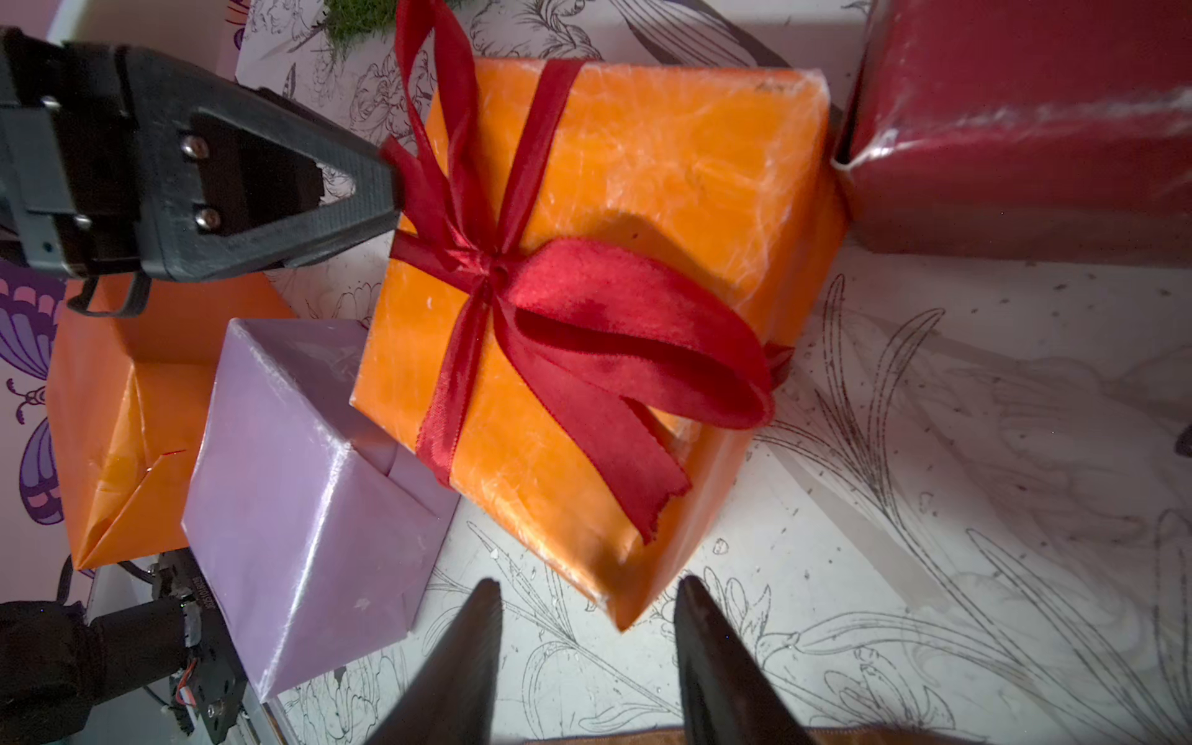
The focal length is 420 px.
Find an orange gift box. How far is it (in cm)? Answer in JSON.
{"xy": [130, 368], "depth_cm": 22.1}
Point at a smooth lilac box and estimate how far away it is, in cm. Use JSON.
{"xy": [316, 518], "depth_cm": 17.7}
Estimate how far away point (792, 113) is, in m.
0.089
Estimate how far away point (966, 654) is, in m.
0.128
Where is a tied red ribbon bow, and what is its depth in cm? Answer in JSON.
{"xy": [618, 339], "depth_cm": 9.8}
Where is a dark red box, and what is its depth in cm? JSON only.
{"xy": [1015, 146], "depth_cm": 7.5}
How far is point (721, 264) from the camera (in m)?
0.096
